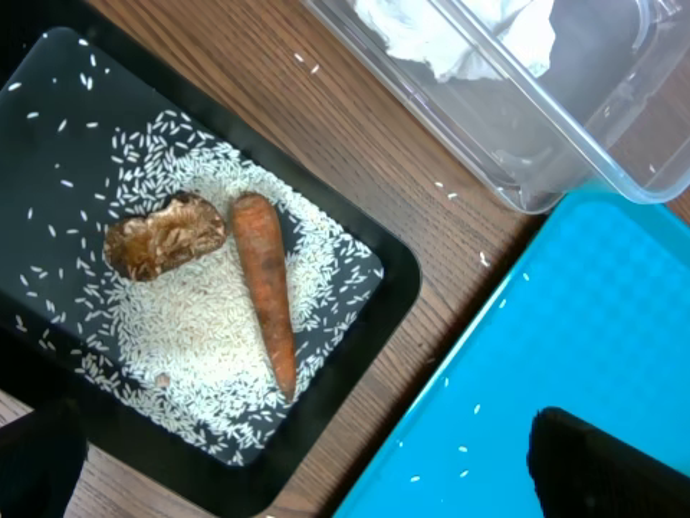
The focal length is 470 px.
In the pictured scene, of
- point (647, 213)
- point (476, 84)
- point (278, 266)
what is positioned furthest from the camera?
point (647, 213)

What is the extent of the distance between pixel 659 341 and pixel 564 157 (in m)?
0.156

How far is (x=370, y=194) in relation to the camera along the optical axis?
0.302 m

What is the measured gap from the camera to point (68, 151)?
0.841ft

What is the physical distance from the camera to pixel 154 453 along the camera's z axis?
0.864 feet

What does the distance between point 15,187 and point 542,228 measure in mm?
325

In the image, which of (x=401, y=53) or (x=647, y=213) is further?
(x=647, y=213)

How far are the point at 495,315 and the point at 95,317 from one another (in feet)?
0.841

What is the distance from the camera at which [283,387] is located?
0.913ft

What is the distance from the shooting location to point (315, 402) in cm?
29.3

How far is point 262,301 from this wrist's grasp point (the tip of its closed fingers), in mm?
175

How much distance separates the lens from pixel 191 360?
10.98 inches

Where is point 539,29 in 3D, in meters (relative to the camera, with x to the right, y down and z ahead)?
(0.116, -0.138, 0.289)

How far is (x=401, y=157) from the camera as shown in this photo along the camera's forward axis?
1.000 ft

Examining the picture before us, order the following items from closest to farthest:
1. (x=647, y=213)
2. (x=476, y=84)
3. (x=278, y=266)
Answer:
(x=278, y=266) < (x=476, y=84) < (x=647, y=213)

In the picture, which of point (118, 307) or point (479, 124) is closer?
point (118, 307)

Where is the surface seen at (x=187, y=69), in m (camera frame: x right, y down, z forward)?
(-0.094, -0.113, 0.271)

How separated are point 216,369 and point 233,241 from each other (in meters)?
0.080

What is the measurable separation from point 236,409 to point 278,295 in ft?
0.274

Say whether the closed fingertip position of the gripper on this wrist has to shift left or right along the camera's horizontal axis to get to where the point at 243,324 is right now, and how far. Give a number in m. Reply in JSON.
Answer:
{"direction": "left", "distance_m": 0.053}

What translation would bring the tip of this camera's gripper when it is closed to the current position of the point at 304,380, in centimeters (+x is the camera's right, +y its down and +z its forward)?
(-1.8, 4.4, 20.4)

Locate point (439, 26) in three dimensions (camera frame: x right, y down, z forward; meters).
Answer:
(0.054, -0.136, 0.277)

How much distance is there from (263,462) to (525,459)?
0.185 meters

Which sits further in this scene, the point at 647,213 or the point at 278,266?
the point at 647,213

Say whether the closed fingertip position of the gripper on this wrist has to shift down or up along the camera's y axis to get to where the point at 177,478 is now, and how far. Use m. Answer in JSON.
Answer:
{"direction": "down", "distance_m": 0.092}

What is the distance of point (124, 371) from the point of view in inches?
10.75

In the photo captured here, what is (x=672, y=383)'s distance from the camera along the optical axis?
0.361 m
